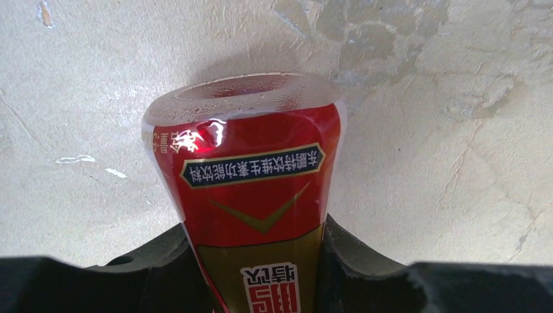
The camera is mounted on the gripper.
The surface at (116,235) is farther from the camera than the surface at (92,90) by three centimetres.
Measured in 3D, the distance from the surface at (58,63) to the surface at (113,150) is four centimetres.
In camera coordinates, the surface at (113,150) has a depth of fourteen centimetres.
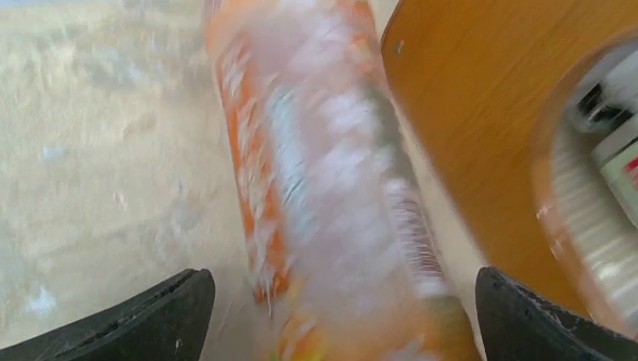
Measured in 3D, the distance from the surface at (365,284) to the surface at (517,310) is four centimetres.
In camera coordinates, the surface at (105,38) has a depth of twenty-one centimetres.
